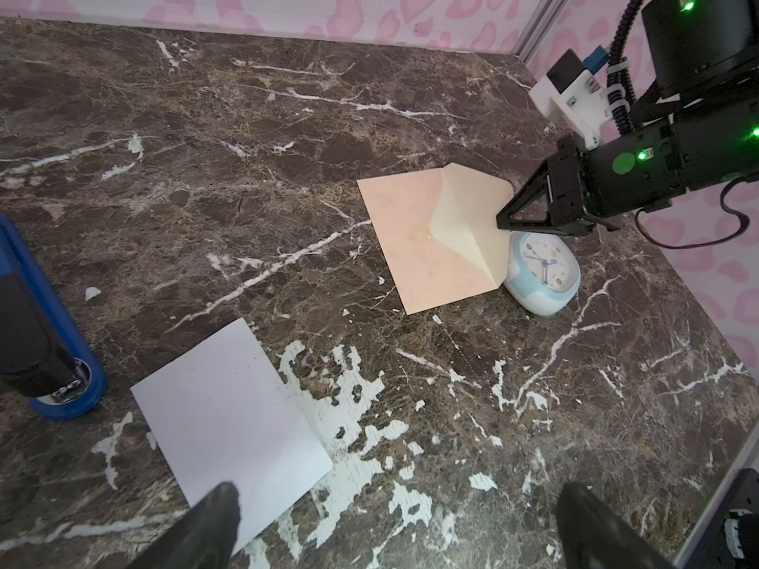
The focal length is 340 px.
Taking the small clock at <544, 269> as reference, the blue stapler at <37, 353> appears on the left side in the photo.
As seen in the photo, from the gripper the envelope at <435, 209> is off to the right.
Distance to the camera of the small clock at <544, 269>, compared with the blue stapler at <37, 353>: farther.
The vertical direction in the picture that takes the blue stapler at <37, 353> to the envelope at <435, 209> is up.
